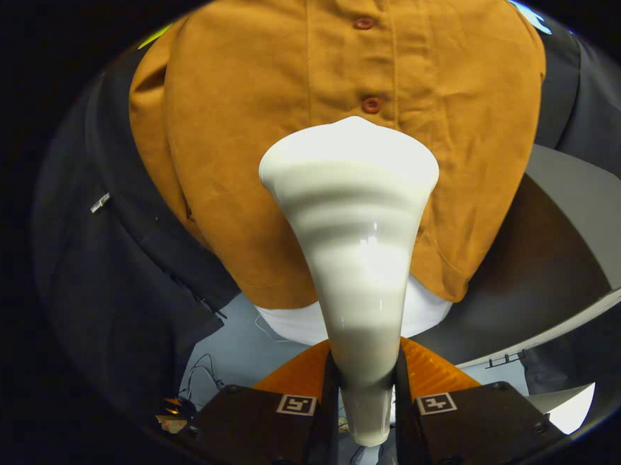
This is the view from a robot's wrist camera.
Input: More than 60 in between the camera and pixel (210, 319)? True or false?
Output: false
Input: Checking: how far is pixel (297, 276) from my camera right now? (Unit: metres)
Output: 0.268 m
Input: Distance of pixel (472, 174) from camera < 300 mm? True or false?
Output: true
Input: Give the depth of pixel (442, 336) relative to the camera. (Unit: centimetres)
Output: 35.5 cm
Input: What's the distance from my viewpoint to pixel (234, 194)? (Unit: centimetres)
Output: 19.7 cm
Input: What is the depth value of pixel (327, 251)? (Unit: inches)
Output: 4.3 in
